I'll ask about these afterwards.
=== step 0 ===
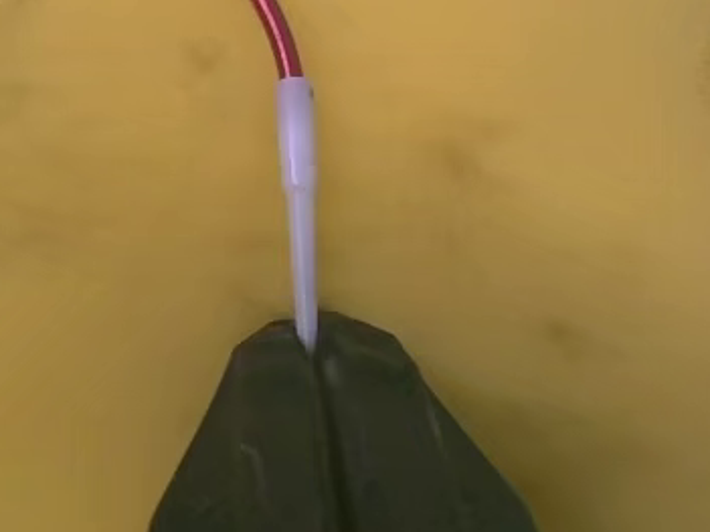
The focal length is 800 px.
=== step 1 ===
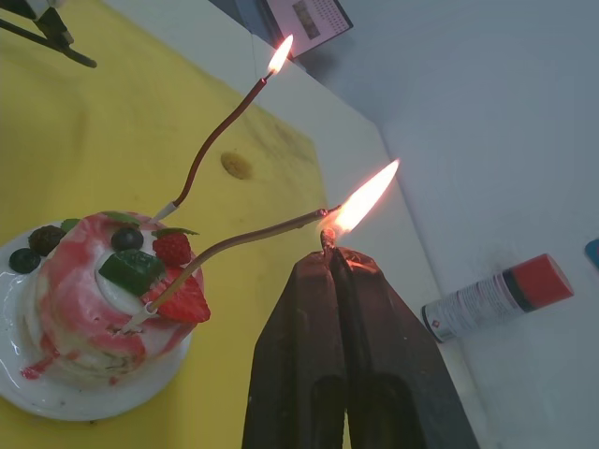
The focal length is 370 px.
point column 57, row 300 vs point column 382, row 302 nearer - point column 382, row 302
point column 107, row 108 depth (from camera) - 33 centimeters
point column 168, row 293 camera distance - 18 centimeters
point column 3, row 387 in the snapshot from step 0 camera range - 10 centimeters
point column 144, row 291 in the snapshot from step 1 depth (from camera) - 17 centimeters
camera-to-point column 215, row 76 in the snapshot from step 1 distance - 50 centimeters
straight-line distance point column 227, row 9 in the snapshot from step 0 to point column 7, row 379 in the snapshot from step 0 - 6 centimeters
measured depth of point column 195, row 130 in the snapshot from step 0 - 10 centimeters
